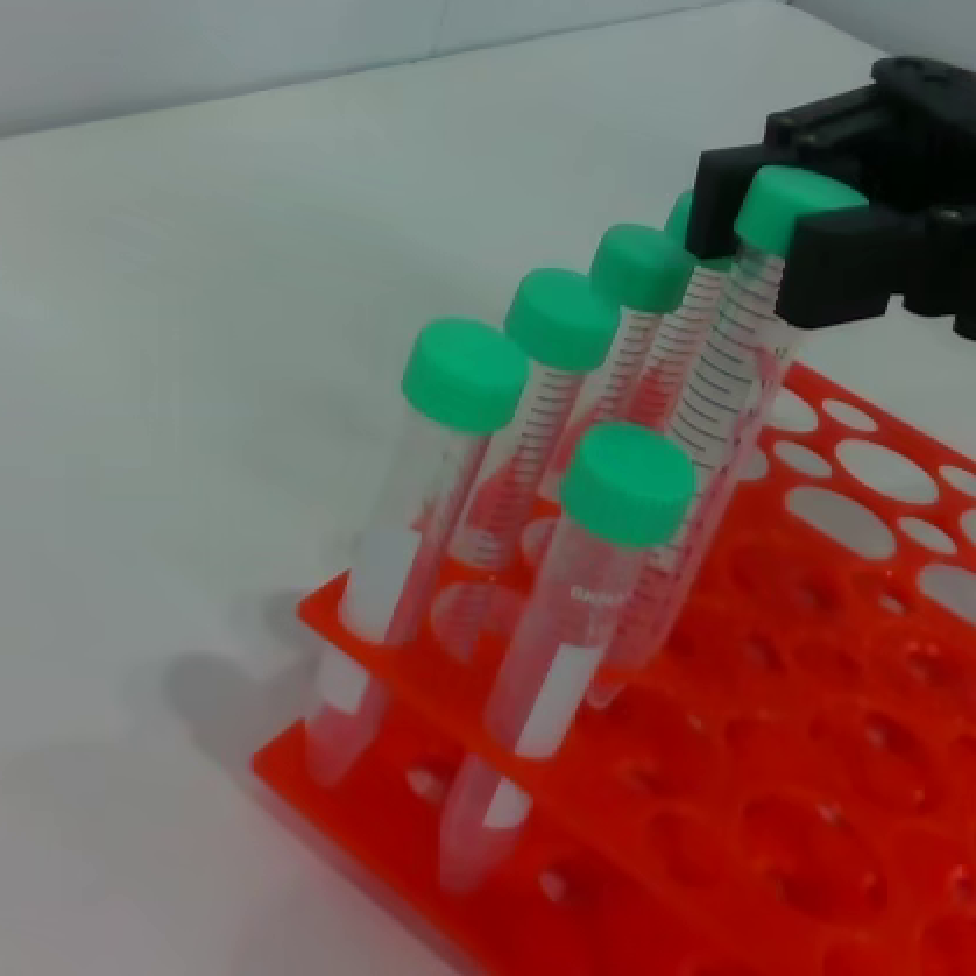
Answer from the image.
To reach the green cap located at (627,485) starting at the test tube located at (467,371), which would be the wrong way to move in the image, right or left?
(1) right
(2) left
(2)
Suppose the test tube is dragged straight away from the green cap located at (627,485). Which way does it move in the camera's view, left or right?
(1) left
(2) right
(1)
